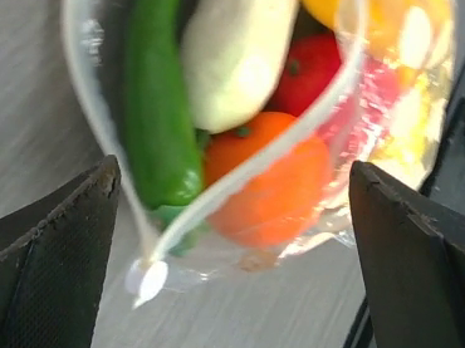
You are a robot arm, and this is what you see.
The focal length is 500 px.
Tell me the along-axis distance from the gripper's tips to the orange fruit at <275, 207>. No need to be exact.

The orange fruit at <275, 207>: 0.03 m.

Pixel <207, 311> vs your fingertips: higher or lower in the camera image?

Pixel <207, 311> is lower in the camera image.

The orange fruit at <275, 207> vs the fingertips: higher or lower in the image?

In the image, the orange fruit at <275, 207> appears lower than the fingertips.

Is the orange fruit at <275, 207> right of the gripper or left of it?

I'm going with right.

